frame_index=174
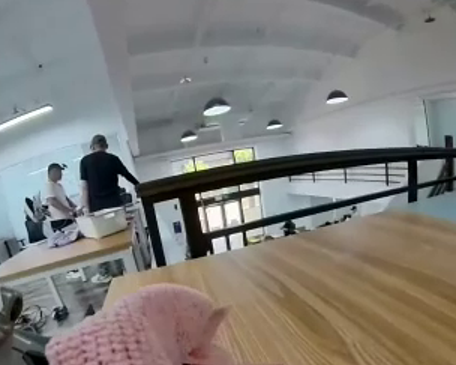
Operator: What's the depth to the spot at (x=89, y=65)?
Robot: 393 centimetres.
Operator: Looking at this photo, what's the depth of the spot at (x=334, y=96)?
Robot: 548 centimetres.
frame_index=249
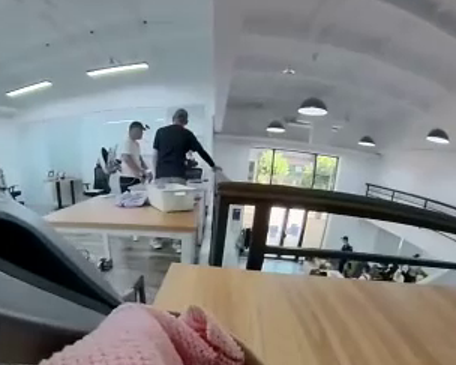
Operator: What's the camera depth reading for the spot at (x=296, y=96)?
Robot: 610 centimetres.
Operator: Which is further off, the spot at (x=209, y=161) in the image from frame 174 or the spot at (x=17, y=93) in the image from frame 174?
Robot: The spot at (x=209, y=161) in the image from frame 174.
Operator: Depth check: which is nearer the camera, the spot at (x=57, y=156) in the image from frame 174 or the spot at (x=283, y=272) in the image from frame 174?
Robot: The spot at (x=283, y=272) in the image from frame 174.
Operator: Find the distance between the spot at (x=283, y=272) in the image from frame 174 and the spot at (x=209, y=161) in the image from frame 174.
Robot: 684 centimetres.
